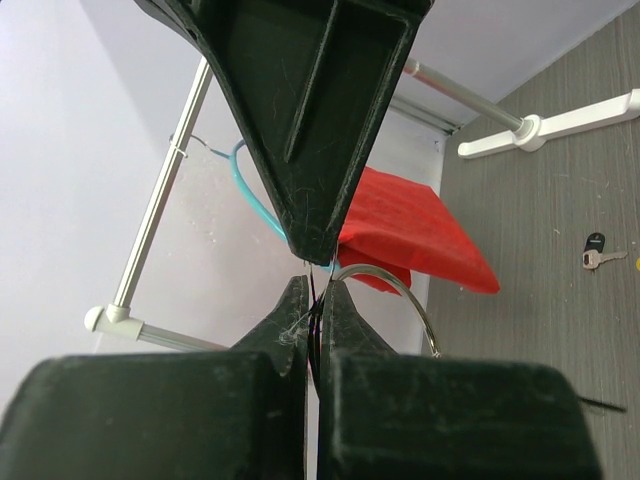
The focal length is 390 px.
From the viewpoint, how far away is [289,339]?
0.09m

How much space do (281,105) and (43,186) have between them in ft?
2.29

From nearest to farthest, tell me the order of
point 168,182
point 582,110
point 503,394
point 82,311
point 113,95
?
1. point 503,394
2. point 168,182
3. point 582,110
4. point 82,311
5. point 113,95

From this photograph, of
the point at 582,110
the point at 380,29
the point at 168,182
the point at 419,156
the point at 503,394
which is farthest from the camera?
the point at 419,156

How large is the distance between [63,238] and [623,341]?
0.81 meters

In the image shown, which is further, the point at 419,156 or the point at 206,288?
the point at 419,156

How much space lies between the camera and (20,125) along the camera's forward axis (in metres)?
0.66

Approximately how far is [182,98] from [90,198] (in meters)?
0.26

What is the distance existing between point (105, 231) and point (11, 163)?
0.598 feet

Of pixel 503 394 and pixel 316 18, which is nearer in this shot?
pixel 503 394

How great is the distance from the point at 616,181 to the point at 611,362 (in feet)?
0.77

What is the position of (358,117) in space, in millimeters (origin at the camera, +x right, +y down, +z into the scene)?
(12, -39, 122)

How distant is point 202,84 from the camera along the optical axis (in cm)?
48.4

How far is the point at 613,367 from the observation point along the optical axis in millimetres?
445

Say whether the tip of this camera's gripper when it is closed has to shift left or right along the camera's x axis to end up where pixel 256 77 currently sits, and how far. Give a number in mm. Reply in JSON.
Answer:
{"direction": "left", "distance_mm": 17}

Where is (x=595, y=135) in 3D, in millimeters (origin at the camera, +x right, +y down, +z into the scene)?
(398, -153, 560)

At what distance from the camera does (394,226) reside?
48.9cm

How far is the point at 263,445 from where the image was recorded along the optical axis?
0.04 meters

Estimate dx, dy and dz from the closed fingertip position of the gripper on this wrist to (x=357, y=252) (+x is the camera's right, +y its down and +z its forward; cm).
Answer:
(4.2, -0.5, 27.0)

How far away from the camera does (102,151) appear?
0.69m

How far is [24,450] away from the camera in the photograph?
0.096 ft

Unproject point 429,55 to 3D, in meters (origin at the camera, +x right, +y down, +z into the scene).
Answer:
(0.227, -0.387, 0.810)

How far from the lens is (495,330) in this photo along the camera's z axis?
62.6 centimetres

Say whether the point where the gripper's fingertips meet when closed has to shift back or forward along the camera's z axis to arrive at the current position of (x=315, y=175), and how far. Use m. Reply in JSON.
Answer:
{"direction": "back", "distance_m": 0.024}

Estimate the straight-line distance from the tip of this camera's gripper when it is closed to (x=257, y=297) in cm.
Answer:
60.6

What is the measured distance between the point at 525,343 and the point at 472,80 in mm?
572

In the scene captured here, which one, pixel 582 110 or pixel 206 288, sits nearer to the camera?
pixel 582 110
